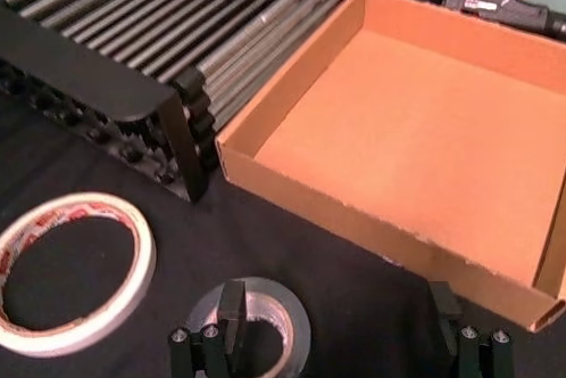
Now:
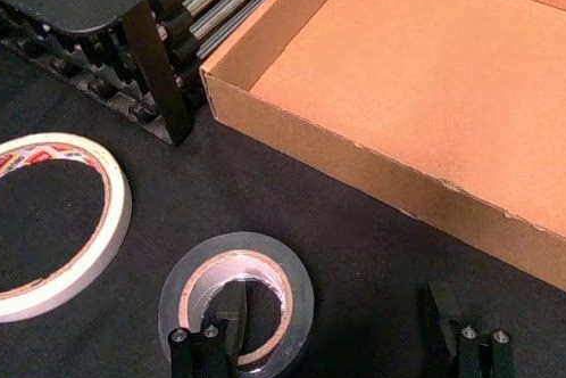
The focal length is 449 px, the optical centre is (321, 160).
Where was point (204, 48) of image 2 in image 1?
[218, 122]
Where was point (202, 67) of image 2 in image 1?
[218, 139]
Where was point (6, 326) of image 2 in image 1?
[51, 359]
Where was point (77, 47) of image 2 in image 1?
[111, 120]
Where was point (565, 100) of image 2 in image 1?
[524, 161]
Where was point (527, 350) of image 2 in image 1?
hidden
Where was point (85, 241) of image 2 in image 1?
[118, 287]
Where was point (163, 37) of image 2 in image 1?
[187, 116]
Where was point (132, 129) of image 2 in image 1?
[156, 188]
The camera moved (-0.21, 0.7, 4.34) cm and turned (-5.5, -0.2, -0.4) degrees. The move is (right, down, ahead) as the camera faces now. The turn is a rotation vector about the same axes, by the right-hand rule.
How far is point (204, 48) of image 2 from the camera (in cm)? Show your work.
Match in image 1: (218, 122)
Lens distortion: small
With the camera's turn undone = (218, 122) rotated by (5.5, 0.2, 0.4) degrees = (219, 77)
Shift in y = 77 − 48 = 29 px
Pixels from centre = 77 − 160 = -83 px
Depth = (focal length × move down − pixels from centre × move ahead) ÷ shift = (449 × 0.7 − (-83) × 4.34) ÷ 29 = (314.3 − (-360.22)) ÷ 29 = 674.52 ÷ 29 = 23.3 cm
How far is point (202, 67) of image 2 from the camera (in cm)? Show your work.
Match in image 1: (218, 139)
Lens distortion: small
With the camera's turn undone = (218, 139) rotated by (5.5, 0.2, 0.4) degrees = (219, 95)
Shift in y = 95 − 67 = 28 px
Pixels from centre = 95 − 160 = -65 px
Depth = (focal length × move down − pixels from centre × move ahead) ÷ shift = (449 × 0.7 − (-65) × 4.34) ÷ 28 = (314.3 − (-282.1)) ÷ 28 = 596.4 ÷ 28 = 21.3 cm
